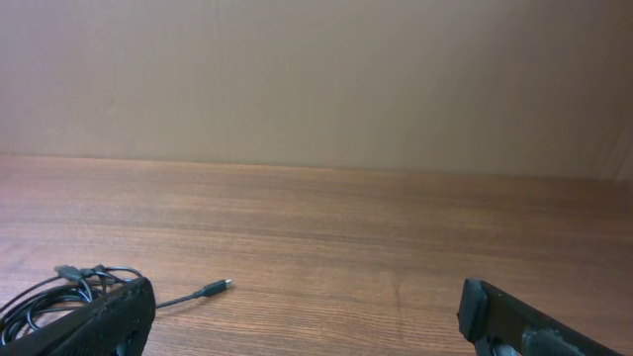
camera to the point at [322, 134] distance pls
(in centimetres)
It's roughly 61.1 centimetres from the lens.
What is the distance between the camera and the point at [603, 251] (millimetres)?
The camera is 408 millimetres from the point at [603, 251].
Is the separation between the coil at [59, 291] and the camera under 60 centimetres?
yes
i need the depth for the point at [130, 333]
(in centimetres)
8.2 centimetres from the camera.
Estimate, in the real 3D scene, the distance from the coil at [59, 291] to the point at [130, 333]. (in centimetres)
approx 32.6 centimetres
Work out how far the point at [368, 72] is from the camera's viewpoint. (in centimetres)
It's about 55.5 centimetres away.
